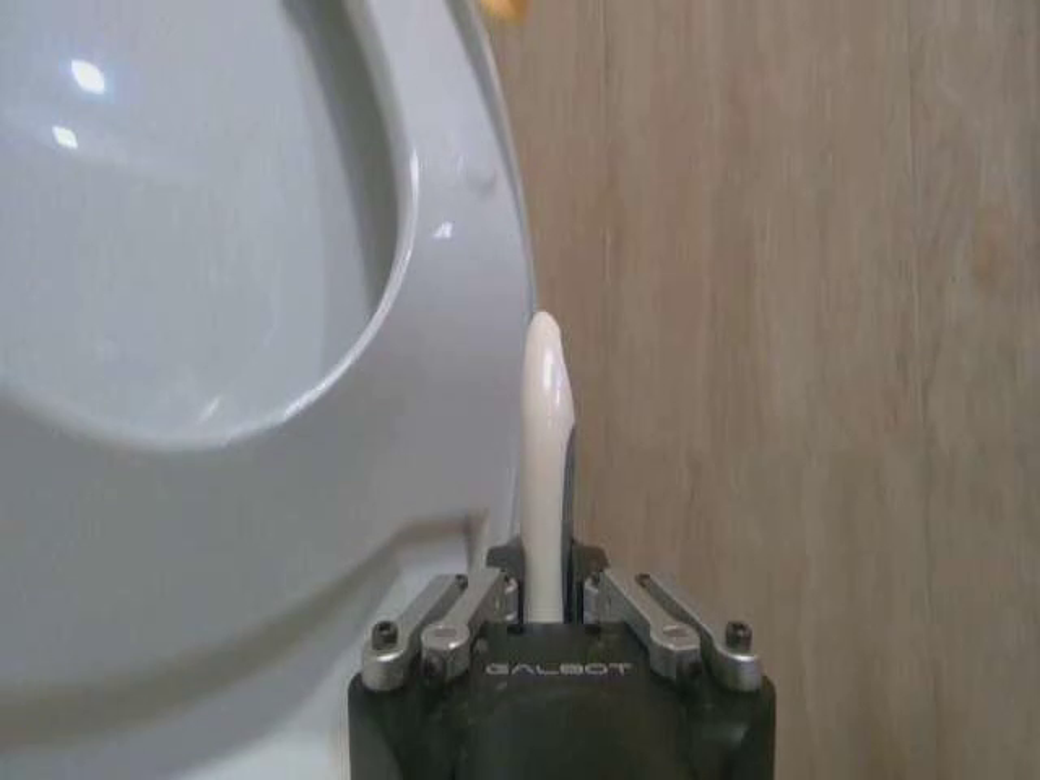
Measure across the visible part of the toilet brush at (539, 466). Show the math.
Real span ≈ 1.6 cm
Endpoints: (520, 466), (567, 467)
Span in pixels = sqrt((567 - 520)^2 + (467 - 466)^2) = 47 px
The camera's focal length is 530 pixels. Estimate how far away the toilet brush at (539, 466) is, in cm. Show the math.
Distance from the camera = focal length * real span / span in pixels = 530 * 1.6 / 47 = 18.0 cm
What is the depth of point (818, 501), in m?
0.493
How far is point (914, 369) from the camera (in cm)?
44.8
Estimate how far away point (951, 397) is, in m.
0.431
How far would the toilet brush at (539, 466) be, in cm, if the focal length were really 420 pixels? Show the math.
Distance from the camera = focal length * real span / span in pixels = 420 * 1.6 / 47 = 14.3 cm
